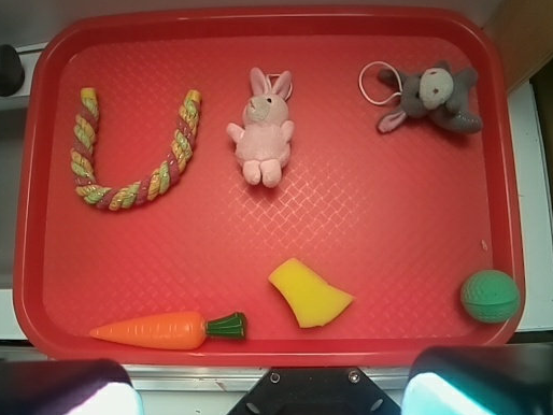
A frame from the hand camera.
The estimated width of the green ball is four centimetres.
Looking through the camera, the gray animal is about twenty-six centimetres away.
The estimated depth of the orange carrot from the camera is twenty-six centimetres.
The z-distance from the camera to the yellow sponge is twenty-six centimetres.
The real width of the yellow sponge is roughly three centimetres.
The yellow sponge at [308, 292] and the gray animal at [433, 100] sit about seventeen centimetres from each other.
